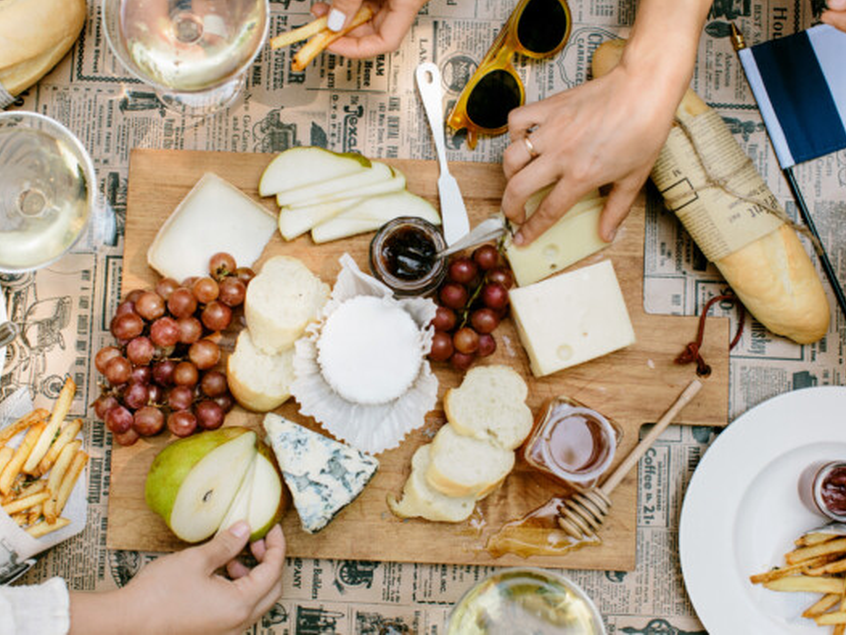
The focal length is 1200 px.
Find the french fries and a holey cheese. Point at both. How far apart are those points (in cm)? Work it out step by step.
French fries: pixel (32, 467), depth ≈ 94.3 cm
Holey cheese: pixel (571, 319), depth ≈ 94.4 cm
Gap across the image ≈ 44.1 cm
Depth gap = 94.4 - 94.3 = 0.1 cm
Distance = sqrt(gap across the image^2 + depth gap^2) = sqrt(44.1^2 + 0.1^2) = 44.1 cm
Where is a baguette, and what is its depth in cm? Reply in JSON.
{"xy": [763, 259], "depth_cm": 93.6}
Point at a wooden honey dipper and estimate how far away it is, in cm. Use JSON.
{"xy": [599, 499], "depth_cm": 93.2}
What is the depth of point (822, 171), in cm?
99.8
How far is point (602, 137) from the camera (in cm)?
88.2
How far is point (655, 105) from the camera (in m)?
0.88
